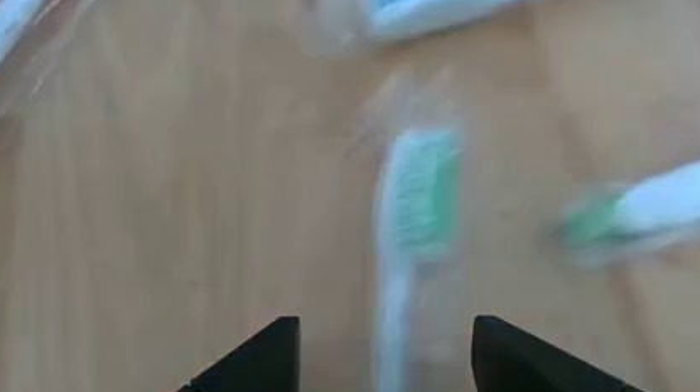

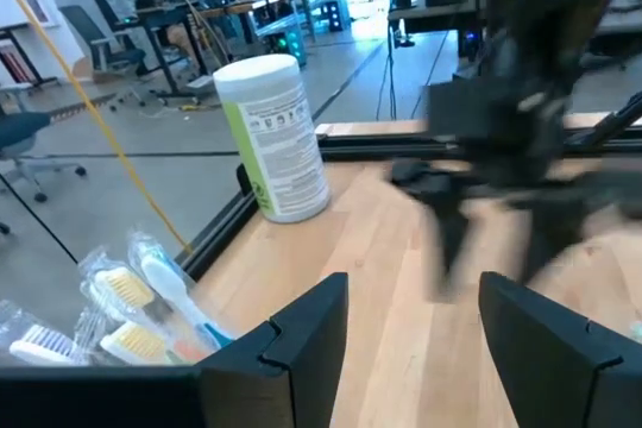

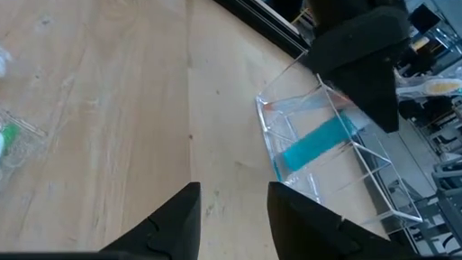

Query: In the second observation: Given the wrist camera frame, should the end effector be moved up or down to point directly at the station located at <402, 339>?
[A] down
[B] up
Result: A
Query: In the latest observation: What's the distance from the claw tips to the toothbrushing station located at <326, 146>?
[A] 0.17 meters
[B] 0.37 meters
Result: A
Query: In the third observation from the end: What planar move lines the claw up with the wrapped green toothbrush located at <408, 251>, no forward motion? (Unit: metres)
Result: Right 0.01 meters / up 0.01 meters.
